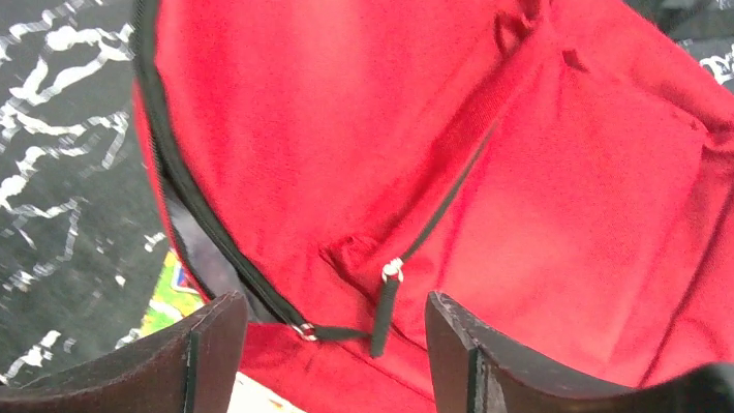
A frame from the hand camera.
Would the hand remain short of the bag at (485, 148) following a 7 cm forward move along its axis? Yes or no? Yes
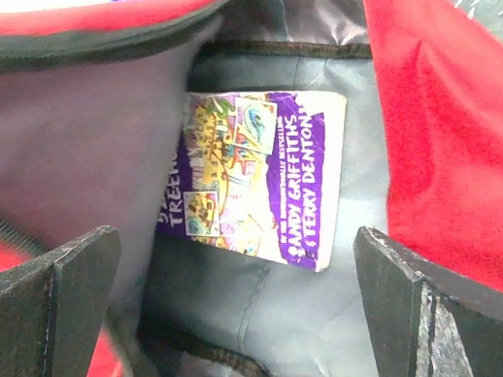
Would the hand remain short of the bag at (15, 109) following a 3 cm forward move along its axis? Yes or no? Yes
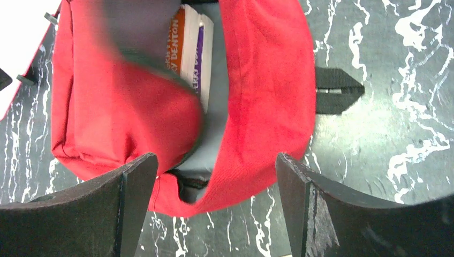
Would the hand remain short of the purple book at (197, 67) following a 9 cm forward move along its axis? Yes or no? Yes
